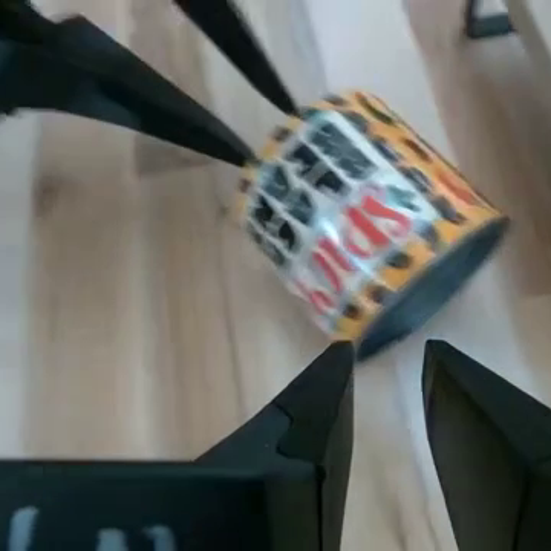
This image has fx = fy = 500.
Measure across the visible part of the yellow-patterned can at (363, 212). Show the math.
Actual size ≈ 5.6 cm
Endpoints: (290, 289), (428, 146)
Apparent size = √((428 − 290)² + (289 − 146)²) = 199 px
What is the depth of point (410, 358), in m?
0.17
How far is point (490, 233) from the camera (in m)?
0.14
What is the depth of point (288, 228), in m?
0.14
